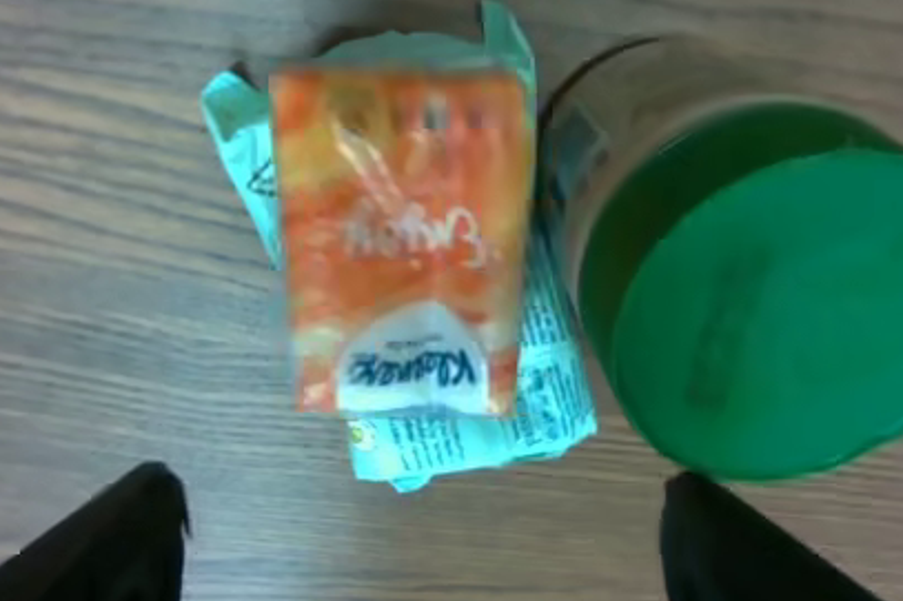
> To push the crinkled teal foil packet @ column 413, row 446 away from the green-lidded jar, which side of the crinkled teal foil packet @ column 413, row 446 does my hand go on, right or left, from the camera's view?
right
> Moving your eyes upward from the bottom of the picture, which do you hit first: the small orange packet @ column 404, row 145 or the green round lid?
the green round lid
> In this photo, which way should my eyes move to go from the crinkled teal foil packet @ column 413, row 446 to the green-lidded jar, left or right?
right
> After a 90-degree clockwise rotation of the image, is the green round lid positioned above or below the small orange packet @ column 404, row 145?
below
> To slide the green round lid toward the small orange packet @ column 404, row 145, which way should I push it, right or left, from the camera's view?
left
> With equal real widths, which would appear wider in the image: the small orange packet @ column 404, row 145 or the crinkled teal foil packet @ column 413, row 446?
the small orange packet
